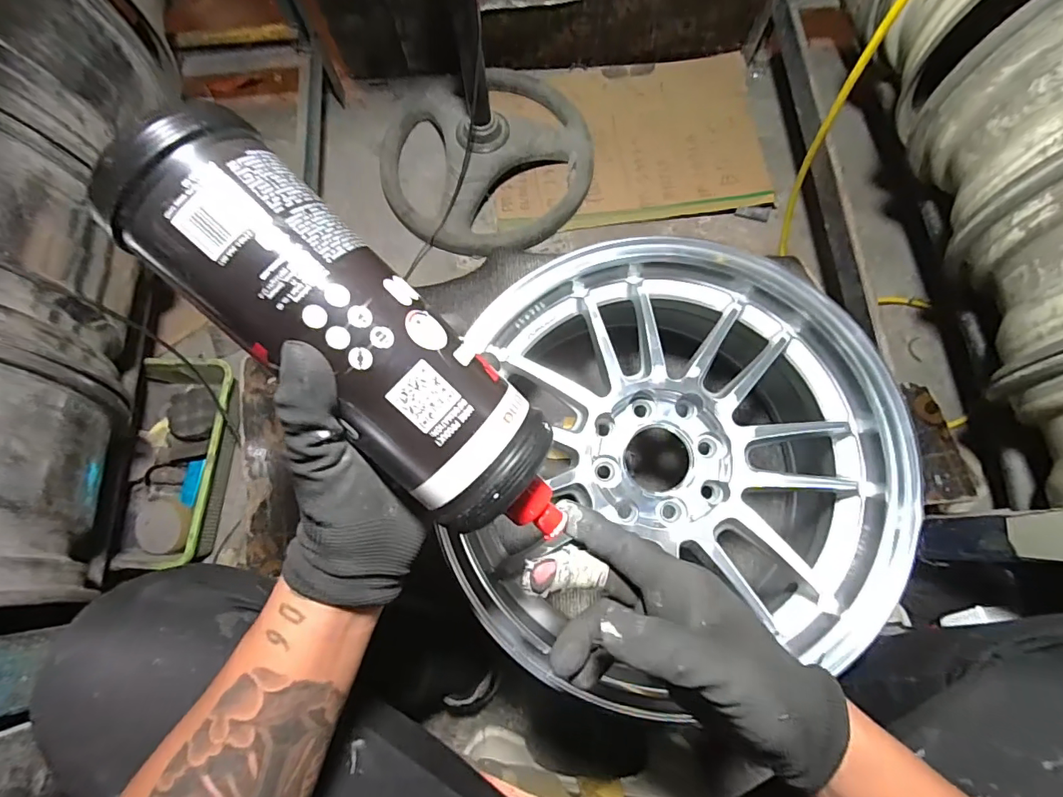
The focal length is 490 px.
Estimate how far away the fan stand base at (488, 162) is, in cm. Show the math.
Opposite edges: (380, 162), (593, 162)
True span ≈ 40.2 cm
Span in pixels = 593 - 380 = 213 px
Distance = focal length · true span / span in pixels = 490 · 40.2 / 213 = 92.5 cm
